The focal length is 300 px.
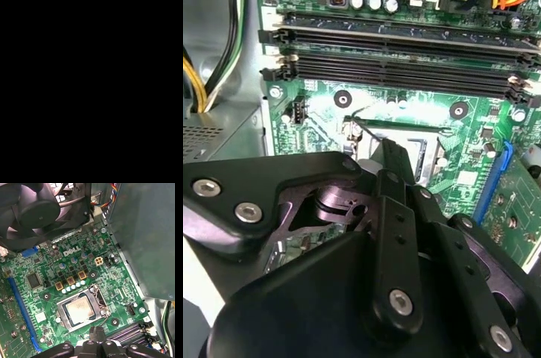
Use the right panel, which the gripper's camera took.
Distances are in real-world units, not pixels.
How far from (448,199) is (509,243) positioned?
6.0cm

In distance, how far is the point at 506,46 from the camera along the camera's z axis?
137 millimetres

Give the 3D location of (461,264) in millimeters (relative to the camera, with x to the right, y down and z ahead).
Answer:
(29, 25, 84)

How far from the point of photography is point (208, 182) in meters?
0.073

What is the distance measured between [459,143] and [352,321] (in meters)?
0.165

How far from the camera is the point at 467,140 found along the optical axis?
200 millimetres

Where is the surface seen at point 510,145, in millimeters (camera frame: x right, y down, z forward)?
(93, -21, 182)

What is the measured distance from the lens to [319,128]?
0.202 m

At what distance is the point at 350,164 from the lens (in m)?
0.115

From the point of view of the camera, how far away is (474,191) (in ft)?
0.735

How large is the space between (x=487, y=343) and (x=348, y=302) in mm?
30

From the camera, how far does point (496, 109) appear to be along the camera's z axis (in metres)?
0.185

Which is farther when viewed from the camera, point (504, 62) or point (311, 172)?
point (504, 62)

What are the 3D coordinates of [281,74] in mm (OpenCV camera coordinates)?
(-45, -59, 167)

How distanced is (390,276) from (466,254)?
0.034 meters

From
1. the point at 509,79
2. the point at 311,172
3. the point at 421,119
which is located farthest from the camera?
the point at 421,119

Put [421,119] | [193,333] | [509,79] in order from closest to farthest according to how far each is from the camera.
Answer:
1. [193,333]
2. [509,79]
3. [421,119]

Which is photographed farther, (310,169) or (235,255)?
(310,169)

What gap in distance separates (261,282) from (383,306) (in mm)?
26

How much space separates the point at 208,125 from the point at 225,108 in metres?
0.026

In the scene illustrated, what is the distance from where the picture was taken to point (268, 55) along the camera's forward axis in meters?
0.160

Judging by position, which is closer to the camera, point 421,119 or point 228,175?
point 228,175

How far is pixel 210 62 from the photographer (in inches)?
7.47
